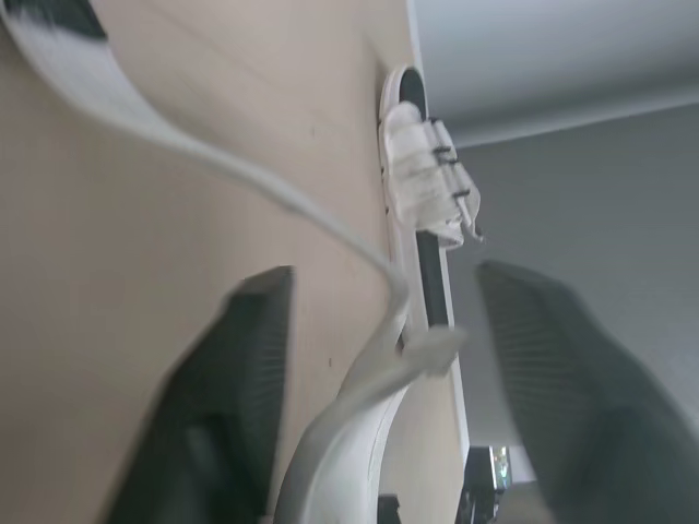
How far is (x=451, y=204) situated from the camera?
348 millimetres

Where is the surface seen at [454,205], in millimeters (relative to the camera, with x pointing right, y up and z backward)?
(86, 46, -353)

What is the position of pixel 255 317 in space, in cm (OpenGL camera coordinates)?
(-1.7, -1.0, -7.5)

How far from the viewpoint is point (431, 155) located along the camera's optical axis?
348 mm

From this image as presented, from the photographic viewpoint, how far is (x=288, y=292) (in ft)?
0.303

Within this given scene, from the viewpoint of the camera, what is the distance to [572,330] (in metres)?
0.070

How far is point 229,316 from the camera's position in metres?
0.076

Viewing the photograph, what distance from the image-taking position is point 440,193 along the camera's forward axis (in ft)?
1.116

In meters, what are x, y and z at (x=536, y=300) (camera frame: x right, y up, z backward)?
(0.033, -0.007, -0.076)

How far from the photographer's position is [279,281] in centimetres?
8.9

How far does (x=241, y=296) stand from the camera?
8.1 cm

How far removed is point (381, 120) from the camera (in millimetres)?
357
